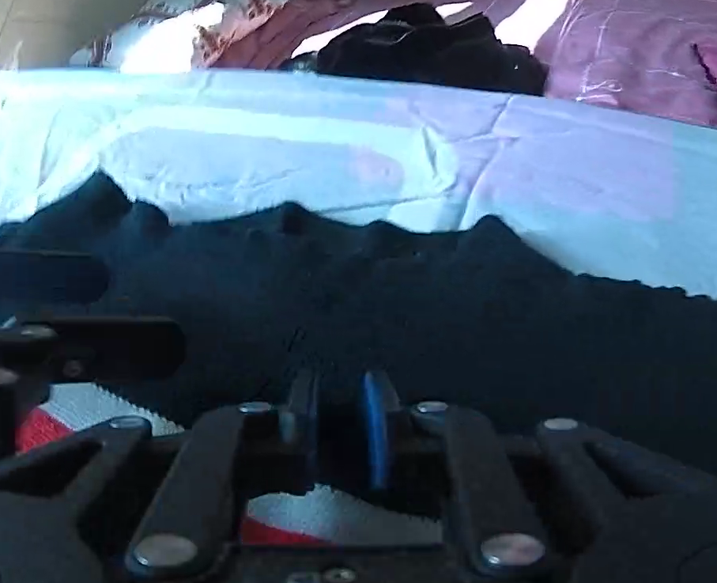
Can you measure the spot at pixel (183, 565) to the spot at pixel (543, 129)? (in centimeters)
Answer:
Approx. 28.1 cm.
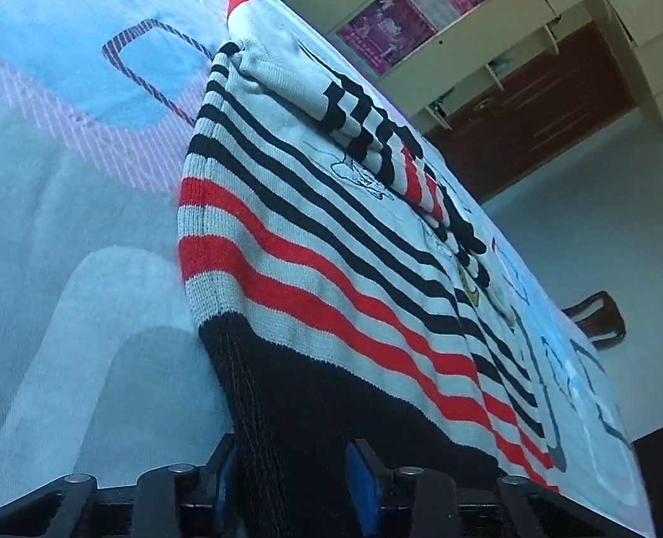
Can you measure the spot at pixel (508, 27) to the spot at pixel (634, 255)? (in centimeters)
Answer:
Approx. 161.0 cm.
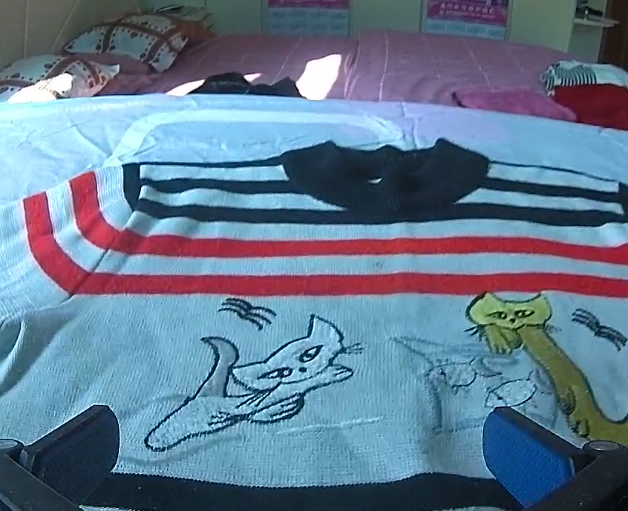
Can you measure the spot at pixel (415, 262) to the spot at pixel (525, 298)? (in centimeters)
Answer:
Approx. 6.7 cm.
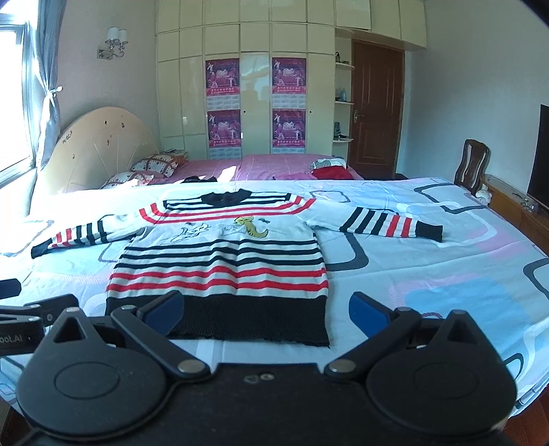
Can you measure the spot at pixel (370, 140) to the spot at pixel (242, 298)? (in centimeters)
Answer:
Approx. 353.2 cm.
